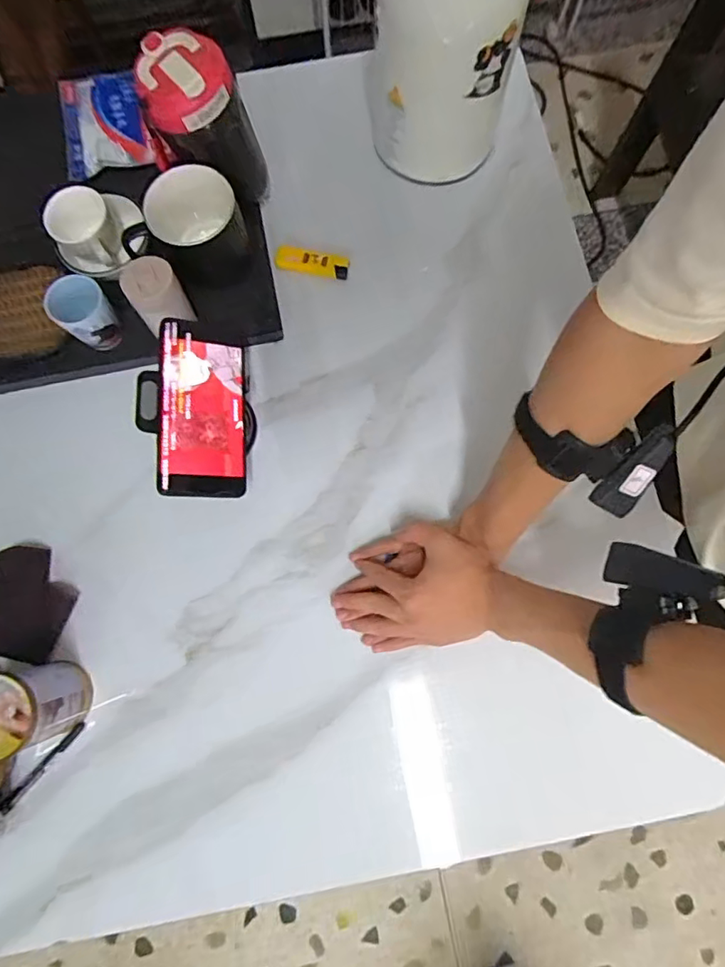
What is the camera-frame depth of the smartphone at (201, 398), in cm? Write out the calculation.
Opposite edges: (178, 321), (176, 497)
Physical size across the view ≈ 16.1 cm
Size in pixels = √((178 - 176)² + (497 - 321)²) = 176 px
Focal length ≈ 540 px
Distance = focal length · physical size / size in pixels = 540 · 16.1 / 176 = 49.4 cm
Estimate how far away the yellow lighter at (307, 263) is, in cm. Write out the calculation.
Opposite edges: (274, 256), (348, 269)
Physical size across the view ≈ 8.5 cm
Size in pixels = √((348 - 274)² + (269 - 256)²) = 75 px
Distance = focal length · physical size / size in pixels = 540 · 8.5 / 75 = 61.2 cm
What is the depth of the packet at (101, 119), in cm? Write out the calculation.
Opposite edges: (95, 75), (112, 168)
Physical size across the view ≈ 10.8 cm
Size in pixels = √((112 - 95)² + (168 - 75)²) = 95 px
Distance = focal length · physical size / size in pixels = 540 · 10.8 / 95 = 61.4 cm
